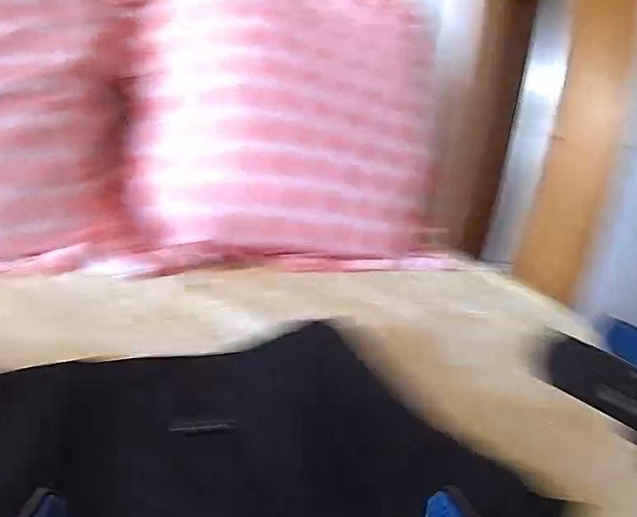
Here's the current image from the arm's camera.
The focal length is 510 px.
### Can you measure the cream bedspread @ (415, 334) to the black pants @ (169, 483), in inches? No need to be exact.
12 in

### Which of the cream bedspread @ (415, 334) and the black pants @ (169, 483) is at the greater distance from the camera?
the cream bedspread

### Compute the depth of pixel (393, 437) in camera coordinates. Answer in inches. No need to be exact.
11 in

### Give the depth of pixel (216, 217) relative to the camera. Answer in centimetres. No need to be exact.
53 cm

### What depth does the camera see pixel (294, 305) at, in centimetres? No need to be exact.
47 cm

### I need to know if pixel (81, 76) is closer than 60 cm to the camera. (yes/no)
yes

